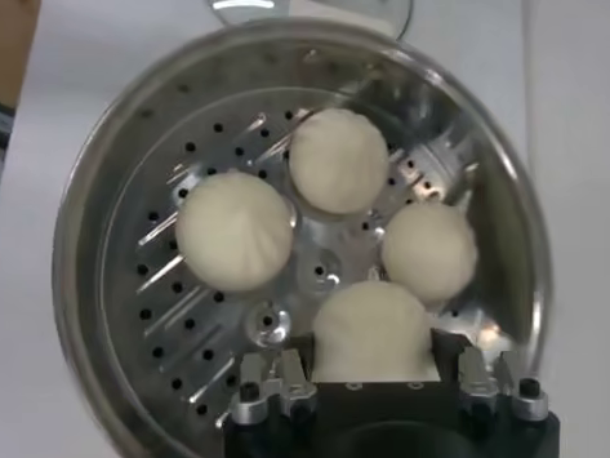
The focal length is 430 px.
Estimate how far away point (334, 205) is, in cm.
29.2
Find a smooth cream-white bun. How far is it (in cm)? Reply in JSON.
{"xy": [232, 231], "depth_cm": 25.1}
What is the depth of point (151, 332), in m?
0.263
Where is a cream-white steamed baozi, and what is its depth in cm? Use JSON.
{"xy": [427, 250], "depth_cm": 29.1}
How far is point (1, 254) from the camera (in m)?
0.373
